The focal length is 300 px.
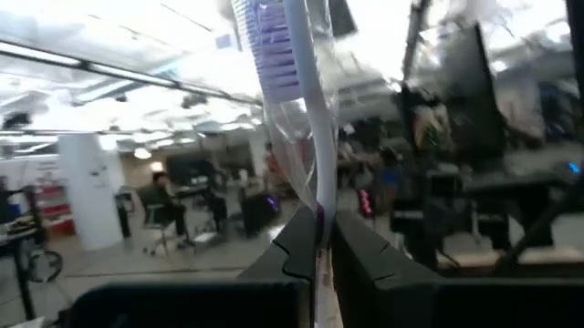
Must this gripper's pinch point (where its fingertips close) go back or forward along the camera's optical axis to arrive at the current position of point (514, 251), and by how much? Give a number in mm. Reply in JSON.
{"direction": "forward", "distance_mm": 622}

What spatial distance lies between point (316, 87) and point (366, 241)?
0.05 meters

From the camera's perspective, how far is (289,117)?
0.10m

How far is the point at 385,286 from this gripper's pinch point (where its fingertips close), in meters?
0.06

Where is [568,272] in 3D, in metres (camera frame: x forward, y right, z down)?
(0.676, 0.632, 0.245)

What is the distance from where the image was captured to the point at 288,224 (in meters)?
0.09

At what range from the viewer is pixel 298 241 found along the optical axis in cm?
7.6

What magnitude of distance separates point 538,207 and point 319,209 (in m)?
0.98

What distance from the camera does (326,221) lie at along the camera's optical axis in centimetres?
9.6

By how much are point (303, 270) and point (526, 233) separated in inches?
35.49

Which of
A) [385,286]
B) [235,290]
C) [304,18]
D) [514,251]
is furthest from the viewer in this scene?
[514,251]

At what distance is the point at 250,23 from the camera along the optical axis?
96 mm

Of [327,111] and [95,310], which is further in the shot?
[327,111]

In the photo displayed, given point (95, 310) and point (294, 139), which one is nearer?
point (95, 310)

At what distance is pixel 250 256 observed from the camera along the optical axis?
3.52 m

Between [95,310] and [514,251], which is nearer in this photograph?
[95,310]

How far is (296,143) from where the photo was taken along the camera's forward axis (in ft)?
0.34

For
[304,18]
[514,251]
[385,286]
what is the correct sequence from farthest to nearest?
1. [514,251]
2. [304,18]
3. [385,286]

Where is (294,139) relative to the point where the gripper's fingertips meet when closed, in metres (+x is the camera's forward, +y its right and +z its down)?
(-0.007, -0.010, -0.028)

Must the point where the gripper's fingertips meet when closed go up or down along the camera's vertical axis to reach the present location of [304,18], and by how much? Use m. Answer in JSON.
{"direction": "up", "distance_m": 0.064}

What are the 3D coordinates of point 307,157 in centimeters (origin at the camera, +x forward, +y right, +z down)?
(10.2, 0.4, -0.3)

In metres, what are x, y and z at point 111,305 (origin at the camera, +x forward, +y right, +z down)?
(0.035, -0.022, 0.017)

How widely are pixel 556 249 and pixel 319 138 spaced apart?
0.96 metres

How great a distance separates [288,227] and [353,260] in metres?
0.02

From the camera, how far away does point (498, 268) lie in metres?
0.72

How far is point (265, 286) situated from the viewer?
35 millimetres
